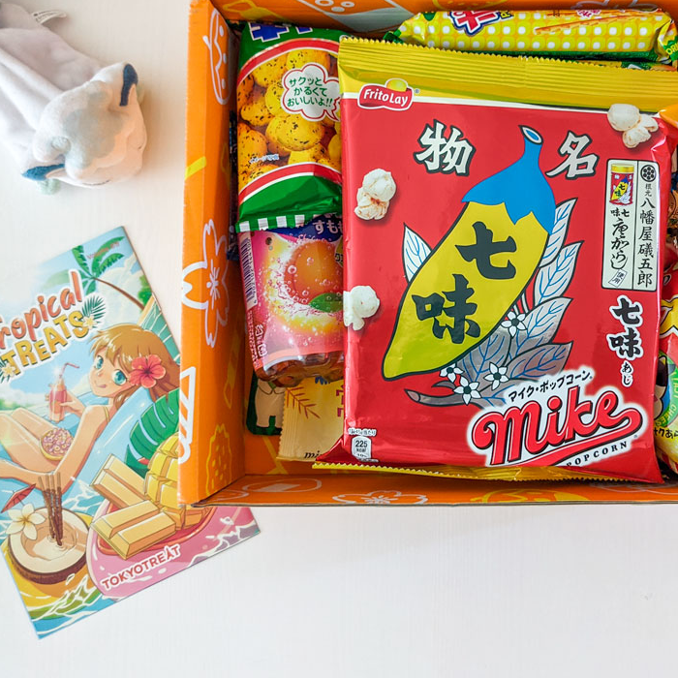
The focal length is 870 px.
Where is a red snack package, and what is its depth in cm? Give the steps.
Pixel: (503, 260)
Edge pixels: (497, 57), (508, 465)
Apparent size = √((508 - 497)² + (465 - 57)²) = 408 px
Physical size ≈ 21.3 cm
Depth = focal length × physical size / apparent size = 870 × 21.3 / 408 = 45.4 cm
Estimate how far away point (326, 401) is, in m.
0.505
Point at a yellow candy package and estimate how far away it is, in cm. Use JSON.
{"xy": [550, 33], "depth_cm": 45.9}
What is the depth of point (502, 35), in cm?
46.1
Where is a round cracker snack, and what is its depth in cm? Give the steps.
Pixel: (287, 126)
Edge pixels: (287, 225), (289, 24)
Apparent size = √((289 - 287)² + (225 - 24)²) = 201 px
Physical size ≈ 10.6 cm
Depth = focal length × physical size / apparent size = 870 × 10.6 / 201 = 45.9 cm
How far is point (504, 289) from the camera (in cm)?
45.1
